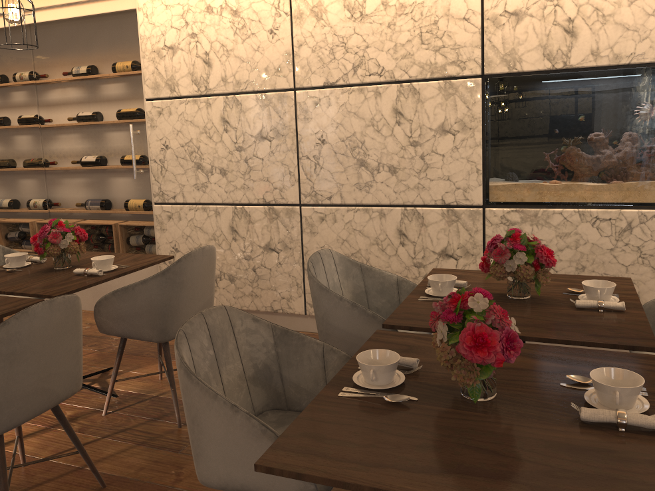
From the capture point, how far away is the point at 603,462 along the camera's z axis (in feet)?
4.11

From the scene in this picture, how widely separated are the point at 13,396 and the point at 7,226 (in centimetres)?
370

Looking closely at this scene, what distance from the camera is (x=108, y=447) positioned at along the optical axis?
283 centimetres

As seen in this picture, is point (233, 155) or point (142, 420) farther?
point (233, 155)

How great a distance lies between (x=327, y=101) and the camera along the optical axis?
386 centimetres

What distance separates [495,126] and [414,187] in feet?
2.05

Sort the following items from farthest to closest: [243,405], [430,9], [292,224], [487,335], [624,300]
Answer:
[292,224] > [430,9] > [624,300] > [243,405] > [487,335]

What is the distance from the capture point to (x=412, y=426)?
1.44 meters

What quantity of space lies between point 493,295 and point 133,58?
11.0ft

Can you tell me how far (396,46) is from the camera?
362 cm

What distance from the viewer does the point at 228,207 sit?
430cm

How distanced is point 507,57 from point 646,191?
1.09 metres

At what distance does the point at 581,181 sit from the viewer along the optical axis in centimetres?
339

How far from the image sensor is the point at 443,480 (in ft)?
3.99

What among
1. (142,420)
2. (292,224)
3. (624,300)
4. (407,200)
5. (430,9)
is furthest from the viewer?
(292,224)

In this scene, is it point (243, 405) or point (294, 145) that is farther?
point (294, 145)

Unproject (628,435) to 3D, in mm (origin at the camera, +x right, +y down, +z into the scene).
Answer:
(680, 428, 1352)

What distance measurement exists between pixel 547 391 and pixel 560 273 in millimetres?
2106

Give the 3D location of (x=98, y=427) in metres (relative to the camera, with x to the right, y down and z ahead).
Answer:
(-1.15, 0.91, 3.02)

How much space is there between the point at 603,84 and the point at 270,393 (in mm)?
2530

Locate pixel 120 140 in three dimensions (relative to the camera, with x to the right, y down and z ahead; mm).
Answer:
(-1635, -828, 4610)

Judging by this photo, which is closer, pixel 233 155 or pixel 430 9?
pixel 430 9

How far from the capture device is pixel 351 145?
385cm
